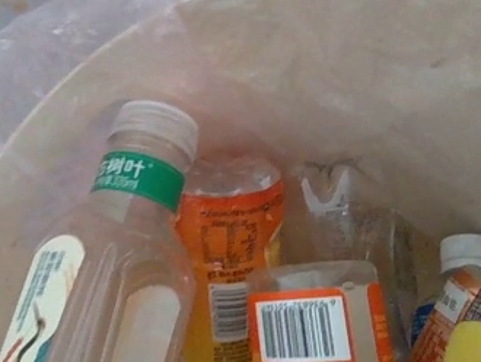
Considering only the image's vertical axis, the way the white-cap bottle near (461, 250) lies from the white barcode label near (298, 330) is up.
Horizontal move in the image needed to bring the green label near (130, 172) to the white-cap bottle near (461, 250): right.
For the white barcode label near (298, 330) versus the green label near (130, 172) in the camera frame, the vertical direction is down.
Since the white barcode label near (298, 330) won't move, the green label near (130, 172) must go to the right in the image to meet it.
